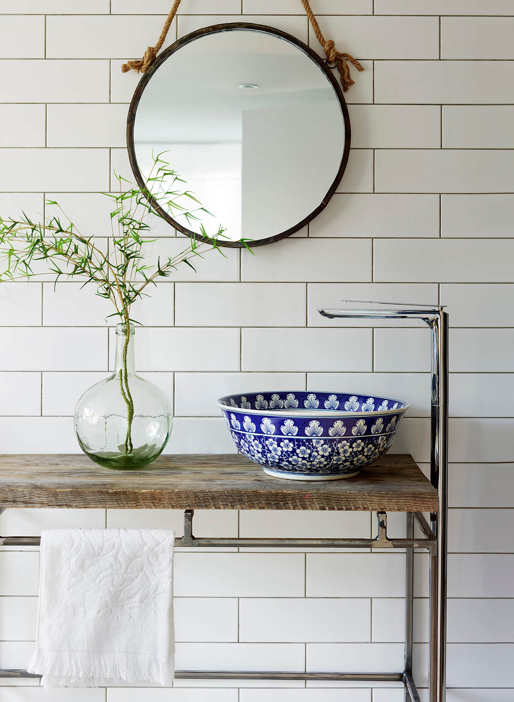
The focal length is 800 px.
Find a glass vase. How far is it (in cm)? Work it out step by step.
Pixel: (123, 414)
Edges: (121, 469), (127, 324)
Span in the image = sqrt((127 - 121)^2 + (469 - 324)^2) = 145 px
Physical span ≈ 31.2 cm
Depth = focal length * physical span / span in the image = 800 * 31.2 / 145 = 172.1 cm
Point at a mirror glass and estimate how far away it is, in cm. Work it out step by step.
Pixel: (243, 130)
Edges: (163, 54), (323, 205)
Span in the image = sqrt((323 - 163)^2 + (205 - 54)^2) = 220 px
Physical span ≈ 52.9 cm
Depth = focal length * physical span / span in the image = 800 * 52.9 / 220 = 192.4 cm
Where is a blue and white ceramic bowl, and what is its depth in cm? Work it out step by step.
Pixel: (311, 431)
Edges: (228, 428), (395, 432)
Span in the image = sqrt((395 - 228)^2 + (432 - 428)^2) = 167 px
Physical span ≈ 33.9 cm
Depth = focal length * physical span / span in the image = 800 * 33.9 / 167 = 162.4 cm
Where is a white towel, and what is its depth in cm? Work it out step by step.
Pixel: (104, 608)
Edges: (94, 686), (115, 530)
Span in the image = sqrt((115 - 94)^2 + (686 - 530)^2) = 157 px
Physical span ≈ 31.9 cm
Depth = focal length * physical span / span in the image = 800 * 31.9 / 157 = 162.5 cm
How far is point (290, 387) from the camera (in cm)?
196.7
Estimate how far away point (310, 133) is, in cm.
191.8
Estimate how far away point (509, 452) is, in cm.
196.6
